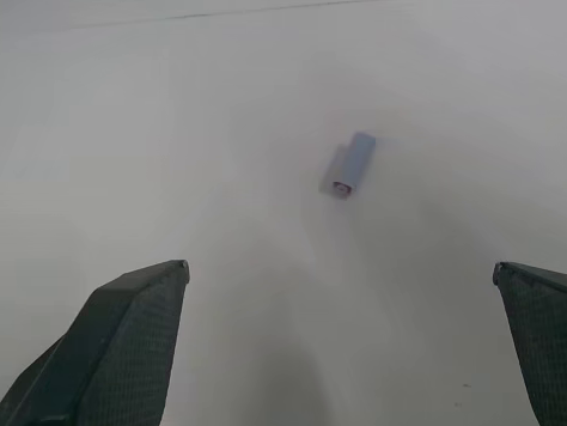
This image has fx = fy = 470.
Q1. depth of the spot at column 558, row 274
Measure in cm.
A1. Somewhere near 8.7 cm.

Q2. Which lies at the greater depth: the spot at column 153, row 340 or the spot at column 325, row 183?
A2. The spot at column 325, row 183, by depth.

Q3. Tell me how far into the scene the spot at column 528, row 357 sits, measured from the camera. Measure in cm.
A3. Looks like 8.6 cm.

